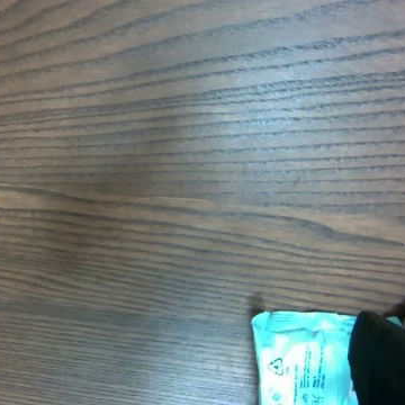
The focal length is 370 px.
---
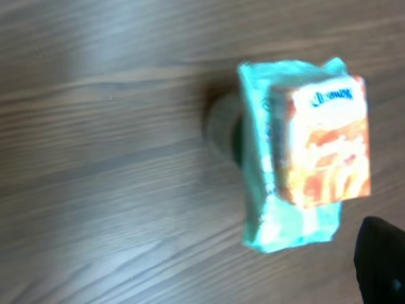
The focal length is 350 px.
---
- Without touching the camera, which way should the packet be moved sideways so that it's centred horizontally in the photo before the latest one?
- Left
